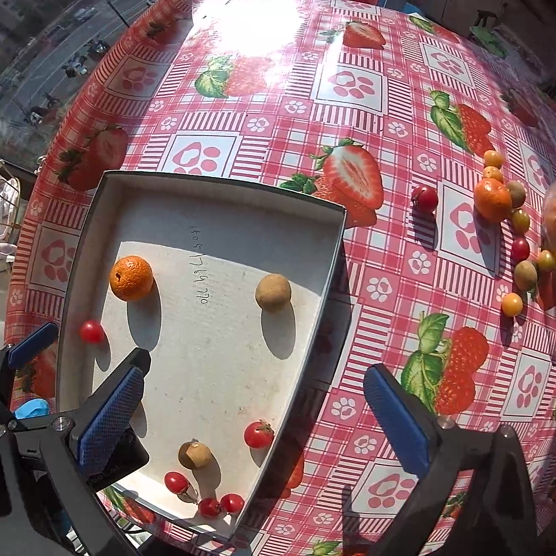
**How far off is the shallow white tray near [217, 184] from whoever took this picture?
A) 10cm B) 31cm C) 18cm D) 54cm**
C) 18cm

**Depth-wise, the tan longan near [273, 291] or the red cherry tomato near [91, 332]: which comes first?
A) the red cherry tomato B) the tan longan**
B) the tan longan

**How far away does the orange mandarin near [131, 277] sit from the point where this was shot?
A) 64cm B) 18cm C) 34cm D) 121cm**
B) 18cm

